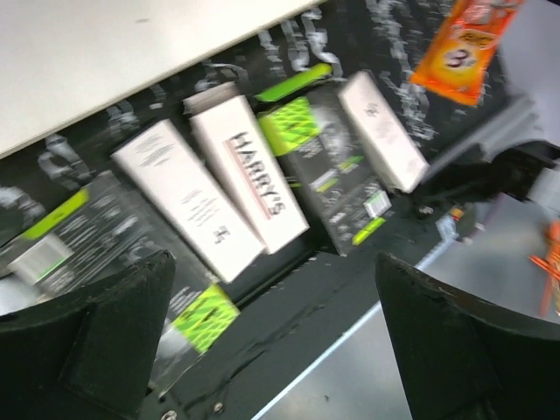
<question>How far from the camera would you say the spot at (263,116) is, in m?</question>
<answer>0.356 m.</answer>
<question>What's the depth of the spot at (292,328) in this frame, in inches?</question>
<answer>16.7 in.</answer>
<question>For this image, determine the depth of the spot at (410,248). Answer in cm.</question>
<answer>51.8 cm.</answer>
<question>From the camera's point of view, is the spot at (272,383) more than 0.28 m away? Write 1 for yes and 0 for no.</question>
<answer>1</answer>
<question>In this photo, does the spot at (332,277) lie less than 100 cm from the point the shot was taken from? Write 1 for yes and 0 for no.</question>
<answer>1</answer>
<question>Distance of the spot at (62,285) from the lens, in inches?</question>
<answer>10.5 in.</answer>
